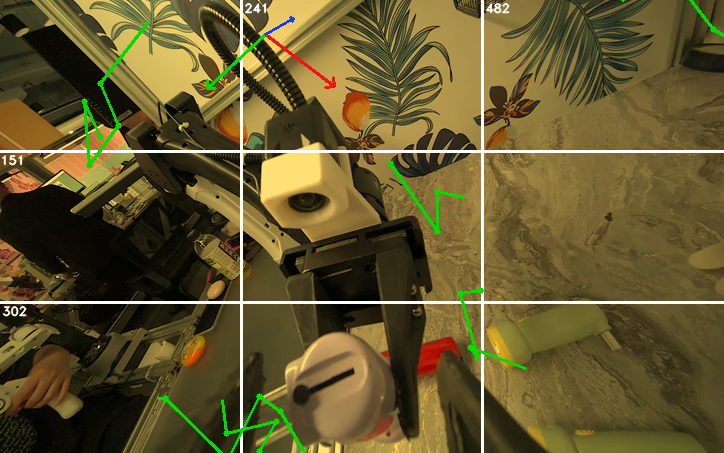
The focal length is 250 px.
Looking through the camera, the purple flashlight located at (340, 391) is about 9.4 cm away.
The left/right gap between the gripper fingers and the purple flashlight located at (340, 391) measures 0.4 cm to the left.
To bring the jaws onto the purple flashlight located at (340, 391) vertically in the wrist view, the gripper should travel 0.7 cm down.
